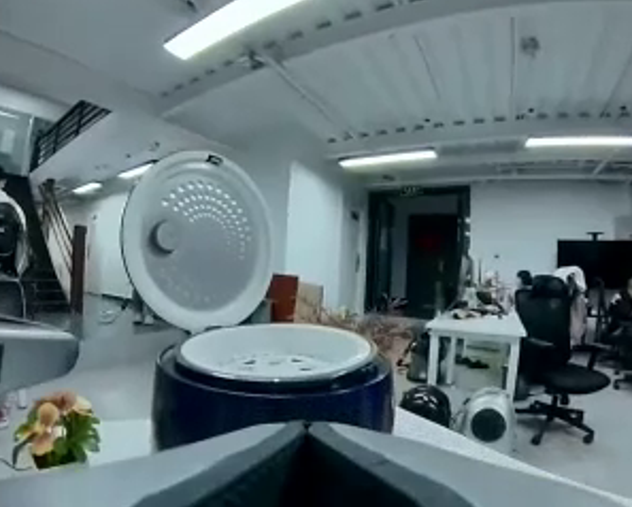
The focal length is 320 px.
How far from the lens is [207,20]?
155.9 cm

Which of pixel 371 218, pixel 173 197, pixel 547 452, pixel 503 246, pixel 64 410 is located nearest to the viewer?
pixel 64 410

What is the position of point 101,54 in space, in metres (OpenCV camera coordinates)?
(-1.876, -1.777, 2.258)

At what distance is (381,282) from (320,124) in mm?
2591

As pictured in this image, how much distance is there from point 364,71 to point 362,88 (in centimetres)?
27.6

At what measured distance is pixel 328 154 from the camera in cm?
434.9

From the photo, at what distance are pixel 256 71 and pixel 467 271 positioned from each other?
2.56 m

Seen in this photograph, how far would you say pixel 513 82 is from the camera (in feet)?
8.21

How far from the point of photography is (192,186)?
442mm

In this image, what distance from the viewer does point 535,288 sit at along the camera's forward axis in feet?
6.94

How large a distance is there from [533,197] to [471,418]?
3.75 m

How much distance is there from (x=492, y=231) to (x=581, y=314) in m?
1.93

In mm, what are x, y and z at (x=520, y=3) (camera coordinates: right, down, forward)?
(1215, -1506, 1455)

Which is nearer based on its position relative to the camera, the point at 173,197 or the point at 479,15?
the point at 173,197

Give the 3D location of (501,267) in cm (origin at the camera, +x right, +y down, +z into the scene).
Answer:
(263.1, 17.8, 418.6)

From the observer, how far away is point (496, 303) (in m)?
2.67

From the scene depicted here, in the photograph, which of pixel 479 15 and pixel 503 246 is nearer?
pixel 479 15

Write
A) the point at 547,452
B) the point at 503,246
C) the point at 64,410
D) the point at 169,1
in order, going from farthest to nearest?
the point at 503,246, the point at 169,1, the point at 547,452, the point at 64,410

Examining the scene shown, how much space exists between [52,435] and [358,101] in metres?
3.54

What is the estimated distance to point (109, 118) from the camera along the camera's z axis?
3461 millimetres

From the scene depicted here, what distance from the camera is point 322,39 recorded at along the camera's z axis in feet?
7.01

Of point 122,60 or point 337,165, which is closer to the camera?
point 122,60

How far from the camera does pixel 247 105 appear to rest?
3.34 metres
